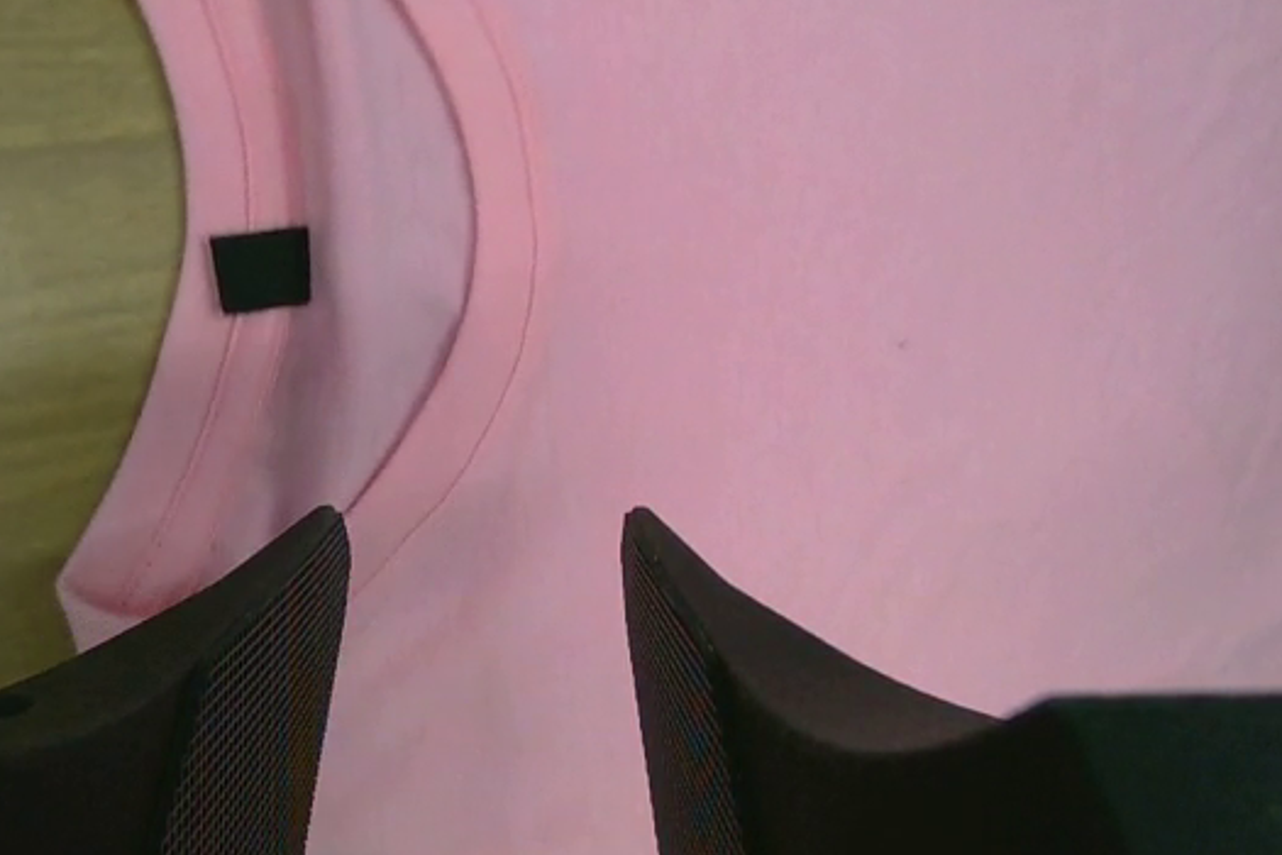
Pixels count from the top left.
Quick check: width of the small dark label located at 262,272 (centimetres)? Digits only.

1.8

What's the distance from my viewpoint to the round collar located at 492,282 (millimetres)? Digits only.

216

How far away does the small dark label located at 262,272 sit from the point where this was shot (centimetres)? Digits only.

19.0

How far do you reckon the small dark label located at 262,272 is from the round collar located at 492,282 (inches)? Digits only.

2.0

